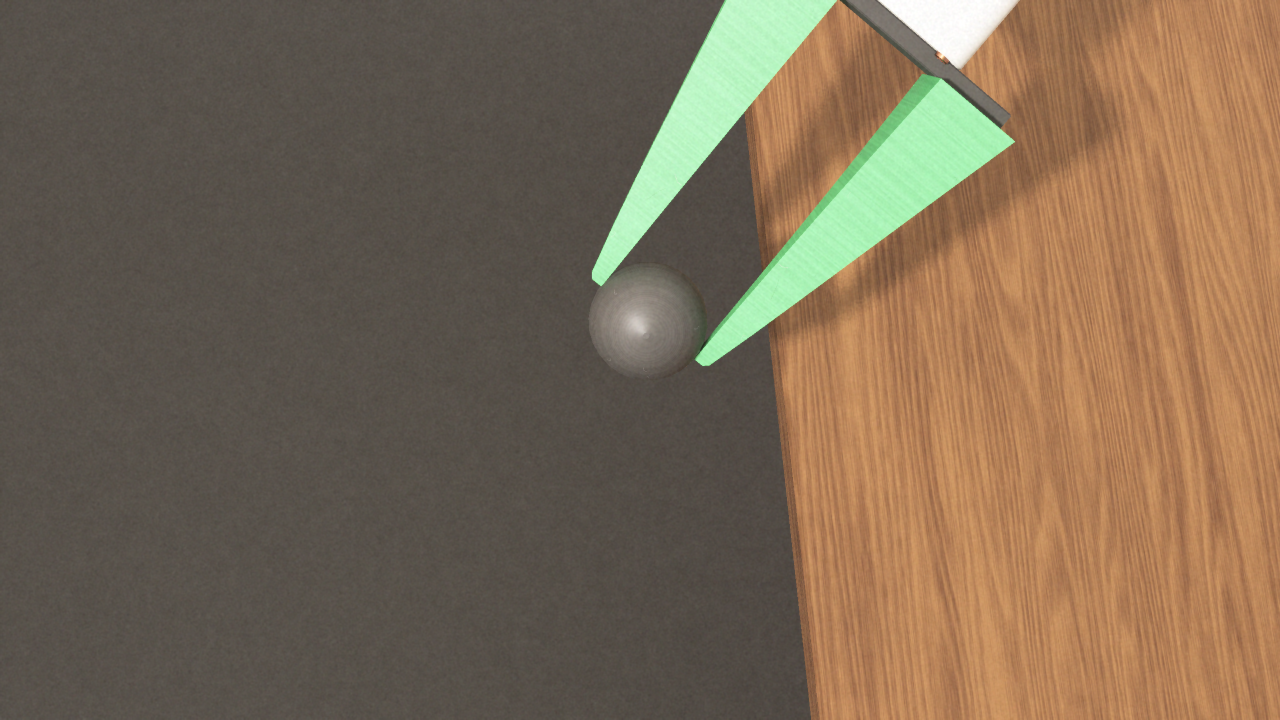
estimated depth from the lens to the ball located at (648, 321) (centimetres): 40.6
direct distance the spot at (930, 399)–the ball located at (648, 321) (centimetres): 20.4
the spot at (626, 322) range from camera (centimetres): 40.8
